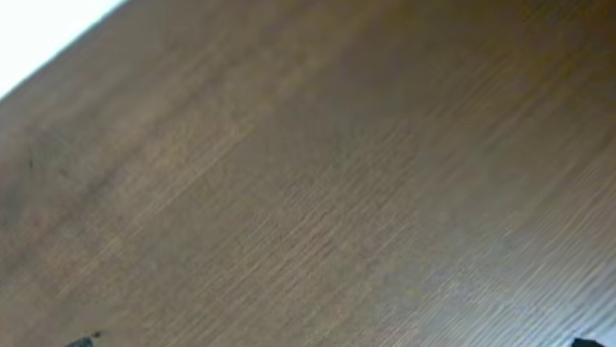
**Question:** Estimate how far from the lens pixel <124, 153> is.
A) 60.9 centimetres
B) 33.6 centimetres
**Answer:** B)

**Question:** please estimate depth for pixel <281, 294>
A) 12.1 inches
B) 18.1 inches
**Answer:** A)

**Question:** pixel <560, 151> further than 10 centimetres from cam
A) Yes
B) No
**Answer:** A)

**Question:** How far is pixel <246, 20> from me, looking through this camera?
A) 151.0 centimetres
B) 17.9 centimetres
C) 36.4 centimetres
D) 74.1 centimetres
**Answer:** C)

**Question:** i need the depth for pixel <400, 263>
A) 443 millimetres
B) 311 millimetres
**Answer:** B)

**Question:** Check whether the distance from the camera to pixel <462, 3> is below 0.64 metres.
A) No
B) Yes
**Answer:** B)

